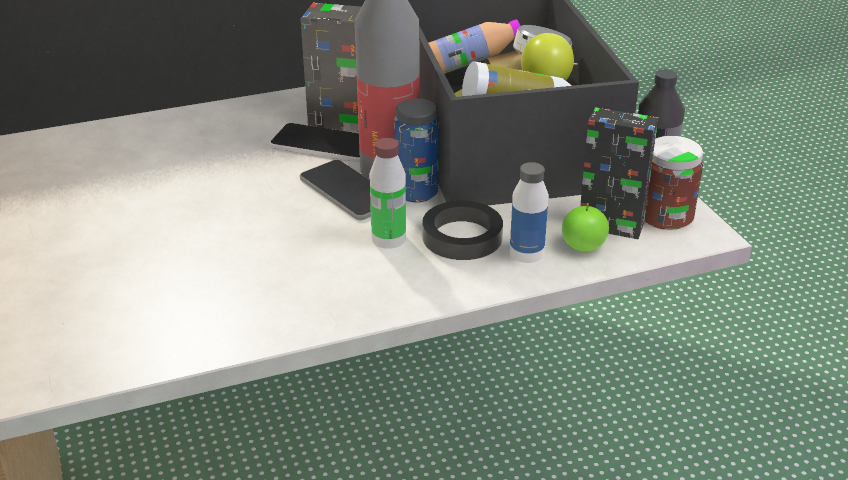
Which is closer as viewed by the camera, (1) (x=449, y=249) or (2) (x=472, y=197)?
(1) (x=449, y=249)

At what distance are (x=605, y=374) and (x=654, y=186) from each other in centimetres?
90.1

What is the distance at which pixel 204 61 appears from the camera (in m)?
1.94

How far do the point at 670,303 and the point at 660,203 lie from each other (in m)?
1.07

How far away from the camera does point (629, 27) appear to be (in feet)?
12.32

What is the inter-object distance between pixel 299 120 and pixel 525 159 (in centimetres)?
42.3

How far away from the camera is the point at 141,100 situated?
1934 mm

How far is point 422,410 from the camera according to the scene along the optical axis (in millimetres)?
2166

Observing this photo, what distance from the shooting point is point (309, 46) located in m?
1.62

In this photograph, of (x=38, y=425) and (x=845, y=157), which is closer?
(x=38, y=425)

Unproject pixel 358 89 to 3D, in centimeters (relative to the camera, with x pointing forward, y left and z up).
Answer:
(150.5, 9.2, 21.0)

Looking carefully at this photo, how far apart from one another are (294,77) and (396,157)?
0.71 m

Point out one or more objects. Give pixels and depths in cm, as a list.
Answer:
- bottle [388,196]: 137.9 cm

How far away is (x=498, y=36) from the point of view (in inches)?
65.78

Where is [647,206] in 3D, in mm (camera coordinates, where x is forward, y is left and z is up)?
(1454, -302, 45)

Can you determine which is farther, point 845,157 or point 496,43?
point 845,157

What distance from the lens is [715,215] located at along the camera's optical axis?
1491 mm

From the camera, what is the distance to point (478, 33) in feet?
5.48
